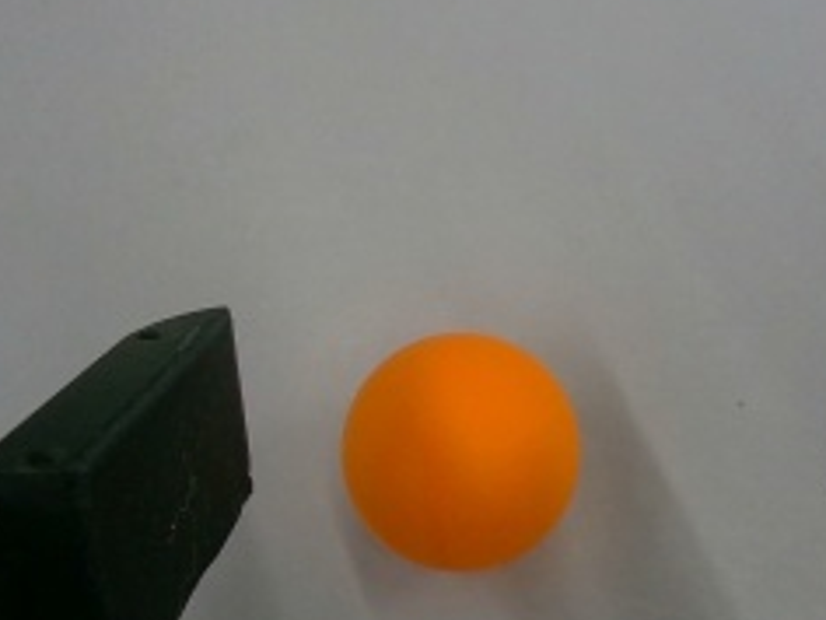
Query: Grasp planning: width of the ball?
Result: To grasp the ball, the gripper must open about 3.8 cm.
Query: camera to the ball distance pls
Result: The range from the camera to the ball is 11.5 cm.
